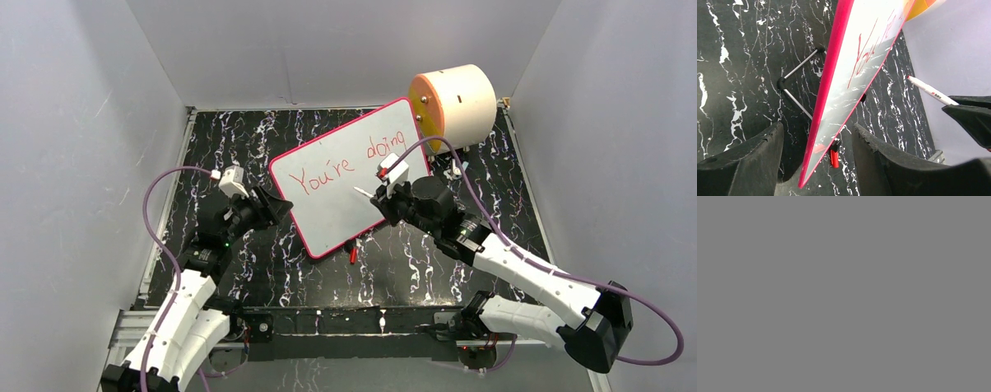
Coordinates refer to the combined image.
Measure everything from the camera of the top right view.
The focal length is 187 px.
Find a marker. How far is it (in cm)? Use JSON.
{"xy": [931, 91], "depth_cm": 25.1}
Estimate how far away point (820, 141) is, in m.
0.20
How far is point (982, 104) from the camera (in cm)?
24.5
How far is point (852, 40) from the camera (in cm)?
11.2
